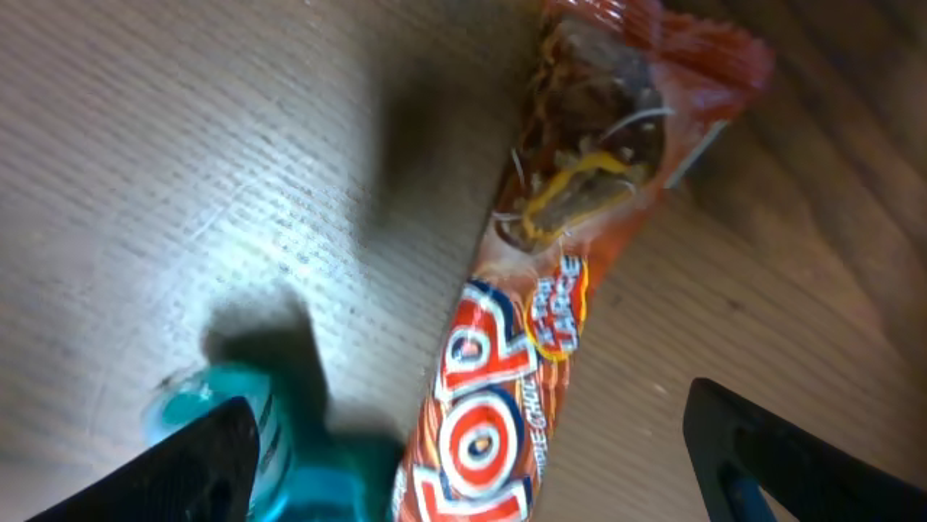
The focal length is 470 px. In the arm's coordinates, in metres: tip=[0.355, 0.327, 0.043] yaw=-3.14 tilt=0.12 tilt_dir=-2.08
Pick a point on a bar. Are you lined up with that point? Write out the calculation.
Bar: at (551, 334)
Spot straight below the gripper: (452, 361)
Error right in the image ≈ 0.026 m
Error up in the image ≈ 0.003 m
Image right, in the arm's axes = (cos(yaw), sin(yaw)) = (cos(-3.14), sin(-3.14)) = (-1.000, -0.002)
Image up, in the arm's axes = (-sin(yaw), cos(yaw)) = (0.002, -1.000)
Move = error right × image right + error up × image up = 0.026 × (-1.000, -0.002) + 0.003 × (0.002, -1.000) = (-0.026, -0.003) m
Target = tip + move = (0.355, 0.327) + (-0.026, -0.003) = (0.329, 0.324) m
Length of the move = √((-0.026)² + (-0.003)²) = 0.026 m
Lined up (within 0.02 m)? 0.026 ≥ 0.02, so no
